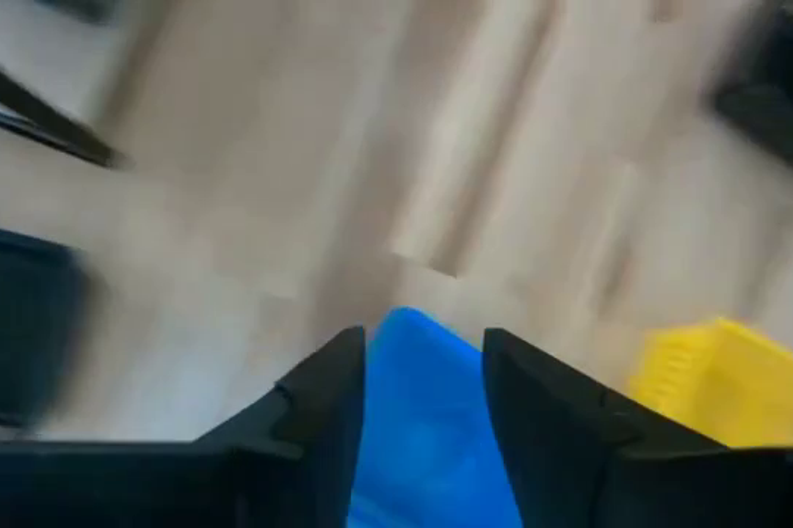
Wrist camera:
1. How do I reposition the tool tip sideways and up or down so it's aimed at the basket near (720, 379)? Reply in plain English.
8.2 inches right and 4.7 inches down in the end effector's frame.
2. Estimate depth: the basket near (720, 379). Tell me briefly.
It's roughly 12.3 inches from the lens.
